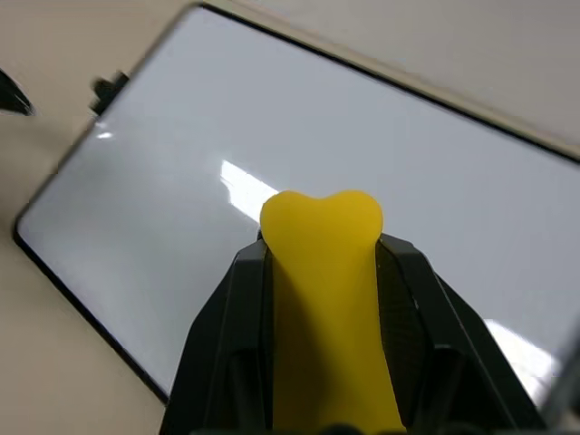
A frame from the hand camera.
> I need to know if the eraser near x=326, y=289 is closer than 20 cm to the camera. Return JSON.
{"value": true}
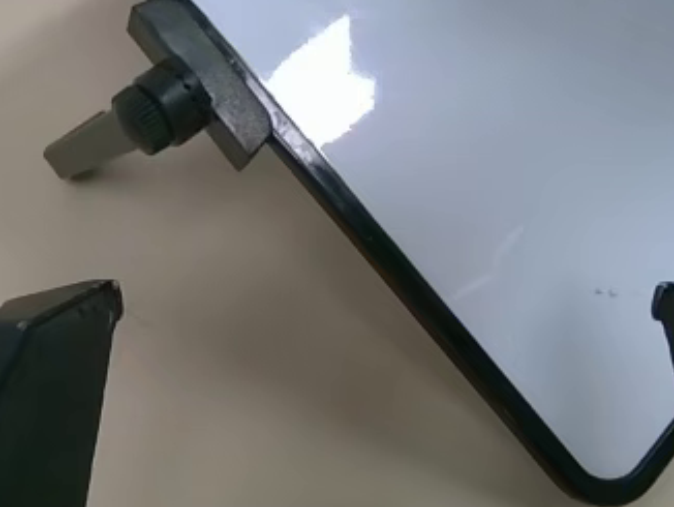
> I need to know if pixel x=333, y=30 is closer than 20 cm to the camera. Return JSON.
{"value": true}
